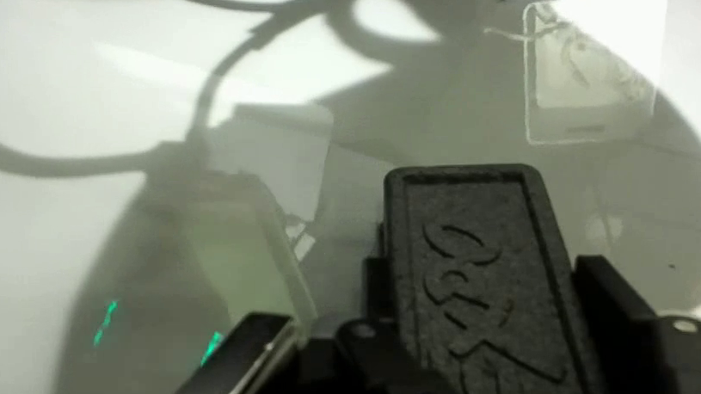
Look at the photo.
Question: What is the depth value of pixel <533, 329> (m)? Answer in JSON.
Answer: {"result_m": 0.145}

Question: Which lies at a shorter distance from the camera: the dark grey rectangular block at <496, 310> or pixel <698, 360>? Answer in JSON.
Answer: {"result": "pixel <698, 360>"}

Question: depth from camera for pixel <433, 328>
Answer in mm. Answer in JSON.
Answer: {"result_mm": 145}

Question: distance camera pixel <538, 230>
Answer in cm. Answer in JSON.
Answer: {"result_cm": 16.8}

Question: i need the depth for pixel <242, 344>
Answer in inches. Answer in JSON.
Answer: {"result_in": 4.5}

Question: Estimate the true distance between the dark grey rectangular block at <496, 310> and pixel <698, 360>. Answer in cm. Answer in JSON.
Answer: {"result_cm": 4.9}

